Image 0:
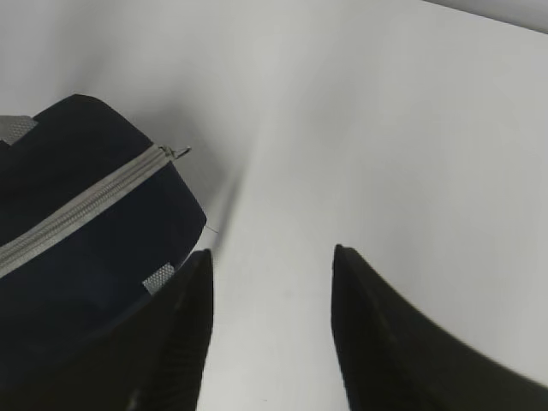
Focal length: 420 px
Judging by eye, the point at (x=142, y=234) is 11 inches from the camera.
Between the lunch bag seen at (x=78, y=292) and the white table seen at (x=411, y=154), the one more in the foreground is the lunch bag.
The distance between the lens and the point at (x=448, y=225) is 17 inches.
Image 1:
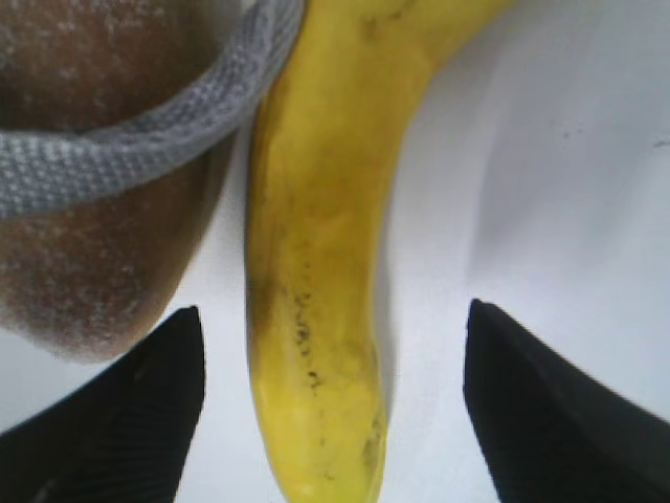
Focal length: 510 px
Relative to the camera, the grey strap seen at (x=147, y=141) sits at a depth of 3 inches.
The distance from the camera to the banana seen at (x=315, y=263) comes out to 5 inches.
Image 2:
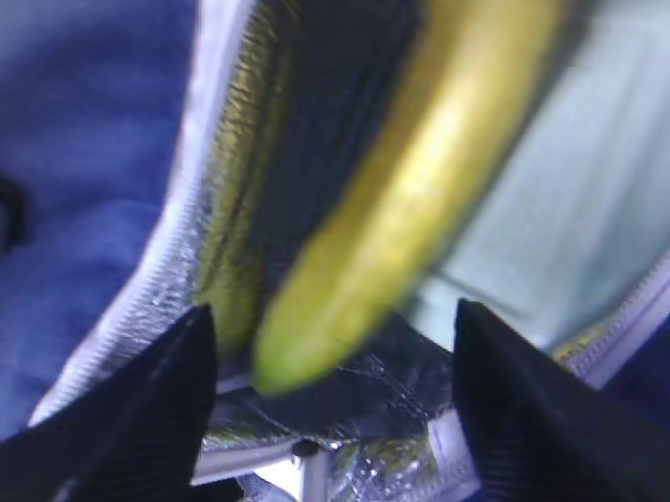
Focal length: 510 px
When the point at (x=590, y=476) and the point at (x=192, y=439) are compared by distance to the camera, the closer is the point at (x=590, y=476).
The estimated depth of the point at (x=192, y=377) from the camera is 4 inches.
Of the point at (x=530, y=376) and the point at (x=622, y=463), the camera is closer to the point at (x=622, y=463).
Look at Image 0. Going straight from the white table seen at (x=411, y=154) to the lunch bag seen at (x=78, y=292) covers 13 inches.
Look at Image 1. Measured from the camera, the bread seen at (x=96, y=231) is 4 inches away.
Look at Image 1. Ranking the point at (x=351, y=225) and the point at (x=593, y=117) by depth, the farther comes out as the point at (x=593, y=117).
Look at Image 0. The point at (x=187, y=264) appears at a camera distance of 4 inches.
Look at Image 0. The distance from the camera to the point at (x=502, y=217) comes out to 17 inches.
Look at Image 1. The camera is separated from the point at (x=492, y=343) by 4 inches.
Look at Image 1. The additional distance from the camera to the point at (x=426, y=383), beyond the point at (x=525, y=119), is 1 inch.
